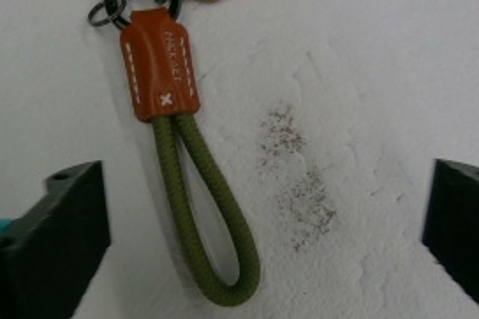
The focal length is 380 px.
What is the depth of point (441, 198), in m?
0.094
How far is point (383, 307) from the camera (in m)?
0.139
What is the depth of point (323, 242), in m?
0.140
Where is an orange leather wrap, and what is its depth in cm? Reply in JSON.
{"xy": [154, 39], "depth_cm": 13.0}
